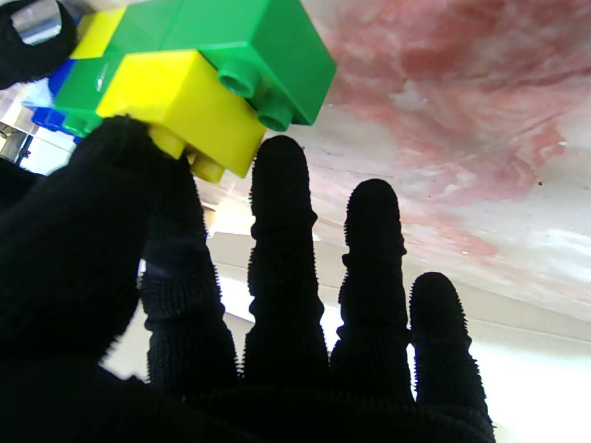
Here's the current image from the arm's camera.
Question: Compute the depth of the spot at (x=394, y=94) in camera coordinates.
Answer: Close to 11.0 centimeters.

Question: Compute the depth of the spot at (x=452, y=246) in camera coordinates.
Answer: Close to 25.6 centimeters.

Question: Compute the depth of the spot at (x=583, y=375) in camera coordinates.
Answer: Close to 31.5 centimeters.

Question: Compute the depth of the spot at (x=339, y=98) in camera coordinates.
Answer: Close to 12.4 centimeters.

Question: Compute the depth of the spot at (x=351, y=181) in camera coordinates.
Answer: Close to 20.8 centimeters.

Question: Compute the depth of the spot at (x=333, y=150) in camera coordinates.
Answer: Close to 17.2 centimeters.

